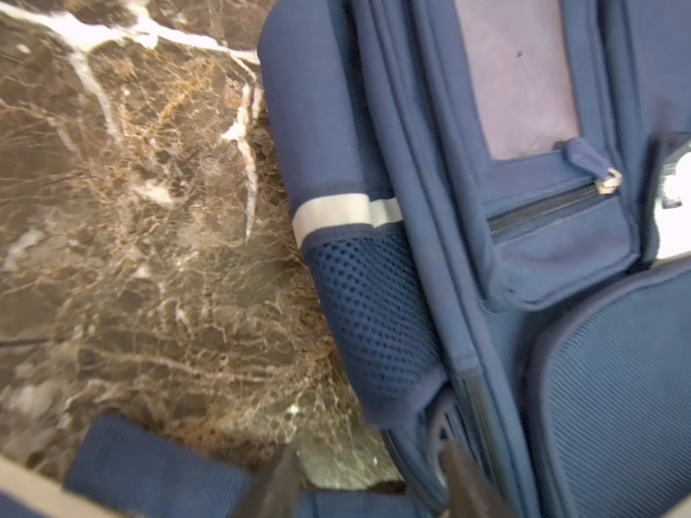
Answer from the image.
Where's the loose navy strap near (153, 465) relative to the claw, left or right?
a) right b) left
b

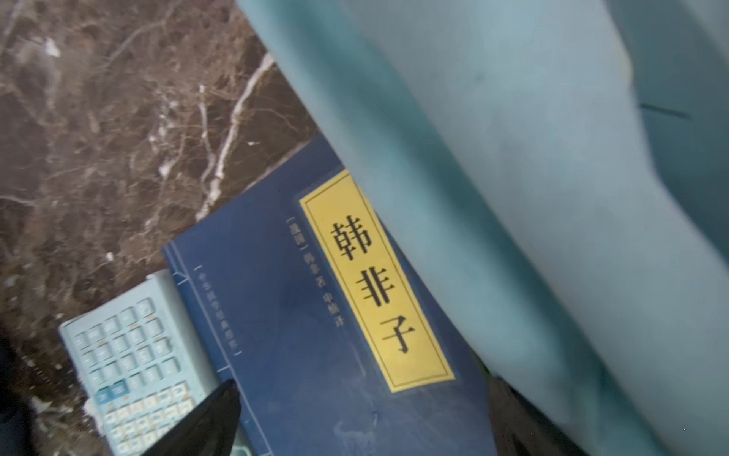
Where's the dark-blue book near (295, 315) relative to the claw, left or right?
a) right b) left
b

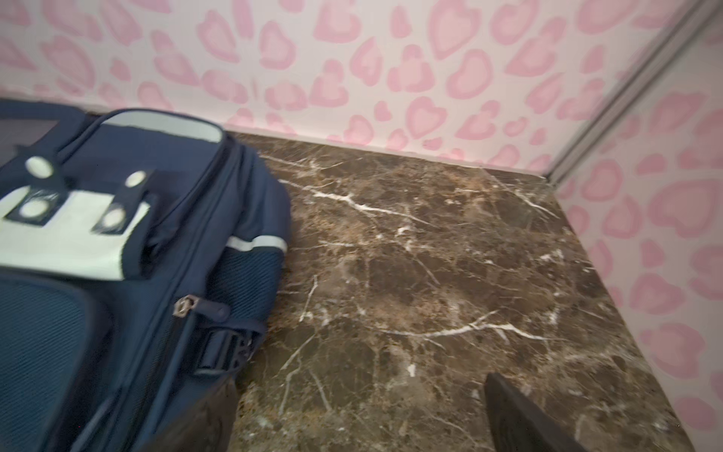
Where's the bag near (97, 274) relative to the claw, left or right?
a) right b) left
b

